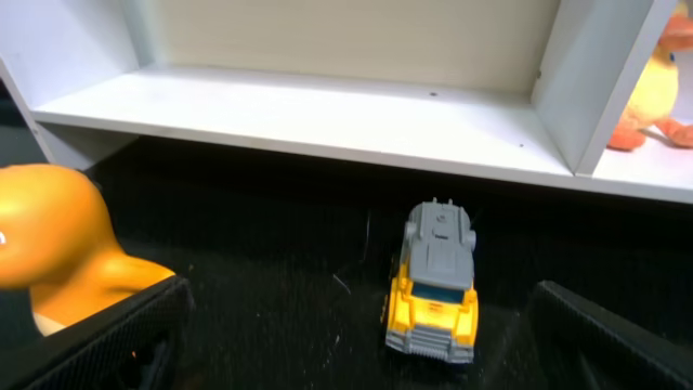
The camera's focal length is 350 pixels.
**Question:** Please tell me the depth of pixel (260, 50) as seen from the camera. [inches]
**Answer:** 18.5 inches

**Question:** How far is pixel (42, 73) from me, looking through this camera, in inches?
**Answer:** 14.7 inches

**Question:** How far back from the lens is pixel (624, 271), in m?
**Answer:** 0.305 metres

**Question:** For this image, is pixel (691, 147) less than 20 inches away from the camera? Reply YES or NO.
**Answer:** YES

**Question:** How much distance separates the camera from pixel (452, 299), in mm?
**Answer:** 219 millimetres

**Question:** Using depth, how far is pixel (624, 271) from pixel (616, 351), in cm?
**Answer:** 31.3 centimetres

